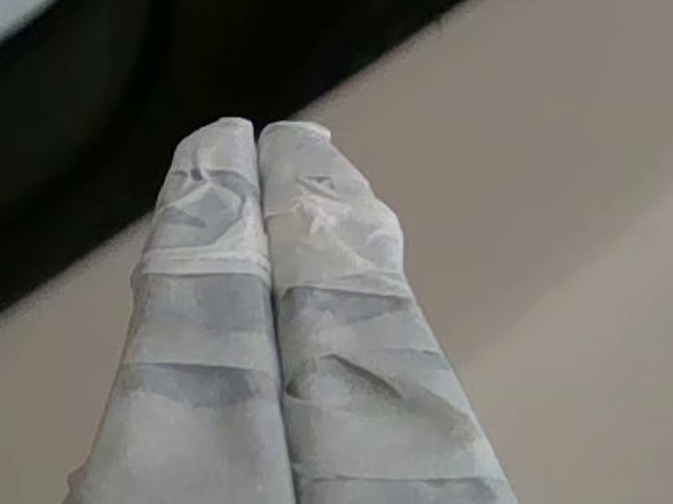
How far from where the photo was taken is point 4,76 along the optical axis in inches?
14.71

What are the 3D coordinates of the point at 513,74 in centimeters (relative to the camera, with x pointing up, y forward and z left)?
(6.9, 42.1, -6.7)

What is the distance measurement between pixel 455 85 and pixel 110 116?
134mm

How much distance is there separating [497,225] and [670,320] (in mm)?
67

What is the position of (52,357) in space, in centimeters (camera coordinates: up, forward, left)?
(-3.4, 33.1, 9.3)

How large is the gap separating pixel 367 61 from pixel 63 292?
151 mm

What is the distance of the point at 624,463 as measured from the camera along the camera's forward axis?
0.36m

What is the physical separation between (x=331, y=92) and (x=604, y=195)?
107 mm

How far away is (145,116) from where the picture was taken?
378 mm

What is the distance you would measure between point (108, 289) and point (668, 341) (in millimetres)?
193

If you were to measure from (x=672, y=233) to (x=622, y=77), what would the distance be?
0.07 metres

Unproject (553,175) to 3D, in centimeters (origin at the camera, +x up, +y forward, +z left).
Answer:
(2.9, 40.3, -7.8)

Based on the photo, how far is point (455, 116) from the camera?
1.333 feet

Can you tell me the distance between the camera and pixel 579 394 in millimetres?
365

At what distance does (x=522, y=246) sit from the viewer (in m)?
0.39

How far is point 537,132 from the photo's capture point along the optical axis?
41.0cm

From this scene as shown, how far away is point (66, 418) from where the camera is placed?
0.32 meters

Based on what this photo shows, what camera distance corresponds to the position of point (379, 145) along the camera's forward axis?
393 millimetres
